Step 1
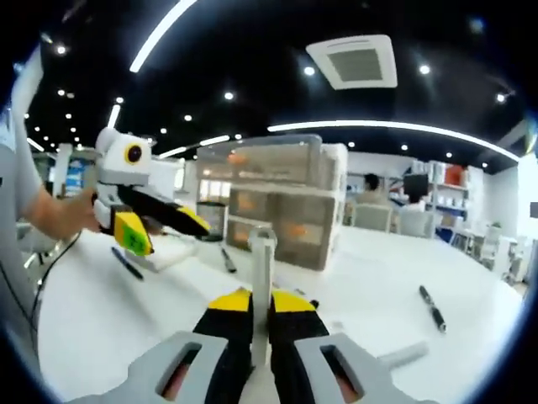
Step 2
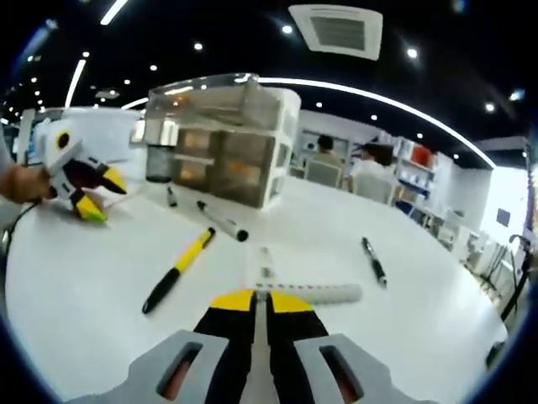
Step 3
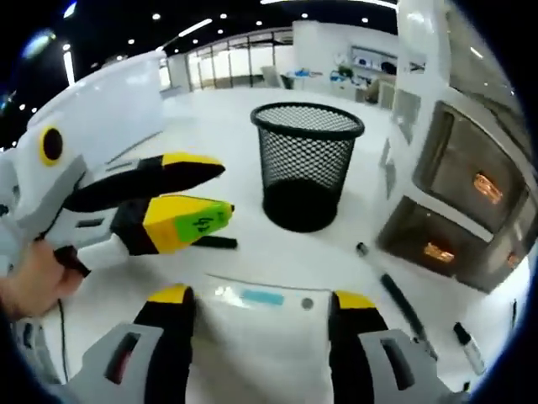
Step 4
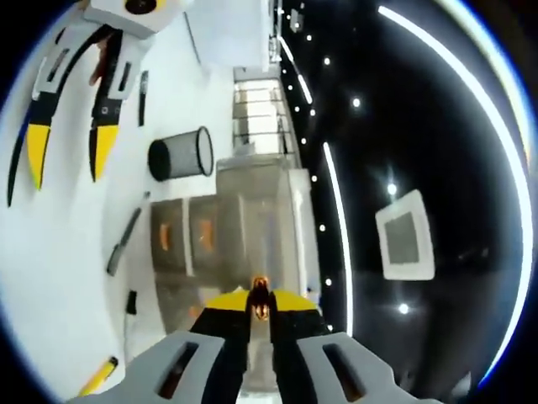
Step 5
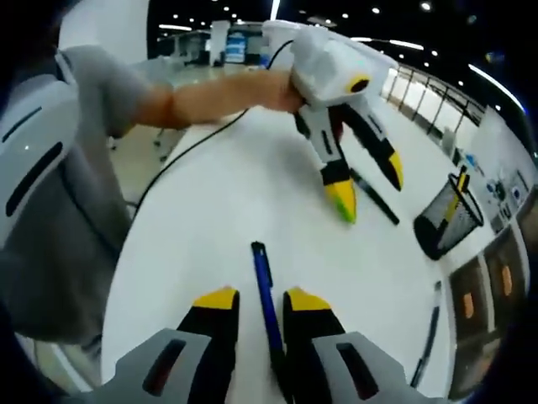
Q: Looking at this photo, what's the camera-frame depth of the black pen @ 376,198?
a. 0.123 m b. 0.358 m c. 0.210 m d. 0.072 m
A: c
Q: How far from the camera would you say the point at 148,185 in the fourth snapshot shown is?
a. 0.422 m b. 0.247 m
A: b
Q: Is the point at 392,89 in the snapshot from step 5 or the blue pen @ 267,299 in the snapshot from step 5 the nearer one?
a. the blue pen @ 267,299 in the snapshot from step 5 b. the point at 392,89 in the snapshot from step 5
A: a
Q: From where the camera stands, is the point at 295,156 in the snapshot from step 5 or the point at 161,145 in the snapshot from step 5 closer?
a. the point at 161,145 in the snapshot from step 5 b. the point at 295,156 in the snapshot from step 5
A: b
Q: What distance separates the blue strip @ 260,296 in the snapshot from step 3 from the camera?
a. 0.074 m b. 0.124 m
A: b
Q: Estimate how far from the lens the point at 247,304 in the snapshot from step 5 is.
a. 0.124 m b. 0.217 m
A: a
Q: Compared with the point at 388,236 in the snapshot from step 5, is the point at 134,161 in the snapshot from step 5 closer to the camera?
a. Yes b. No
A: b
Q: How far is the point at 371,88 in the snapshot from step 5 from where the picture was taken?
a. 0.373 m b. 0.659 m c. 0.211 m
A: a
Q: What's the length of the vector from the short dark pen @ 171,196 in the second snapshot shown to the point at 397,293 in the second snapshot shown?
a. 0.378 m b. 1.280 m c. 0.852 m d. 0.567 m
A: a
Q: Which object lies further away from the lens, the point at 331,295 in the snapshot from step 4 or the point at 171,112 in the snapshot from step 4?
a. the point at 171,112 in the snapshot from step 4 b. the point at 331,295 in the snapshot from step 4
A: b
